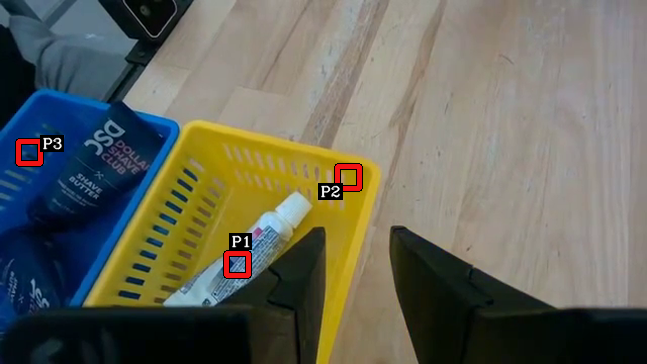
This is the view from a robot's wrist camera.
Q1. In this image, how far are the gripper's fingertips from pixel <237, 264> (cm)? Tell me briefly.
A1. Around 9.8 cm to pixel <237, 264>.

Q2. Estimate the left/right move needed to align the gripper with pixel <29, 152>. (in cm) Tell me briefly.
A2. Roughly 19.9 cm left for pixel <29, 152>.

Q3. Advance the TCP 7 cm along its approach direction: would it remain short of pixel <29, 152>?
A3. yes

